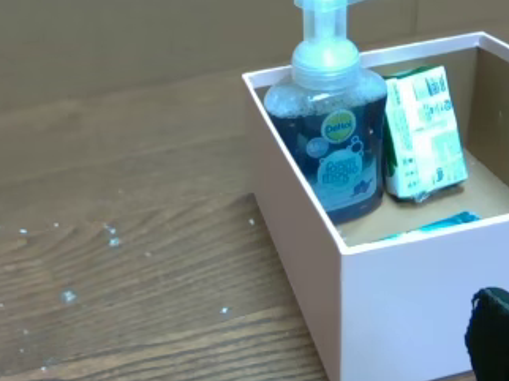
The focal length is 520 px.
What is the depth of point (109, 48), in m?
0.596
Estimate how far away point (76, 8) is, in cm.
56.7
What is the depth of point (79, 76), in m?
0.605
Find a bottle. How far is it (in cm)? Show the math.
Location: (326, 101)
Endpoints: (266, 95), (384, 101)
Span in pixels = √((384 − 266)² + (101 − 95)²) = 118 px
Real span ≈ 7.5 cm
Depth = focal length × real span ÷ span in pixels = 520 × 7.5 ÷ 118 = 33.1 cm
